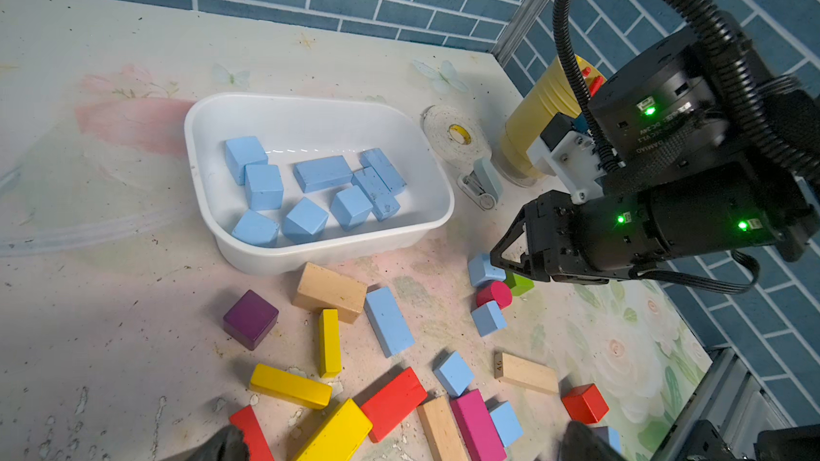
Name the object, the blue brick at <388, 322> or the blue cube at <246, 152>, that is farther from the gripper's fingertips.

The blue cube

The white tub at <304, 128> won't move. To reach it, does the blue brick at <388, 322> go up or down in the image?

Up

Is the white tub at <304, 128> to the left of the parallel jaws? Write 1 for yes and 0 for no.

1

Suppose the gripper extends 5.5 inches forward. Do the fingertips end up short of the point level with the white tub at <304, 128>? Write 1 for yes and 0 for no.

1

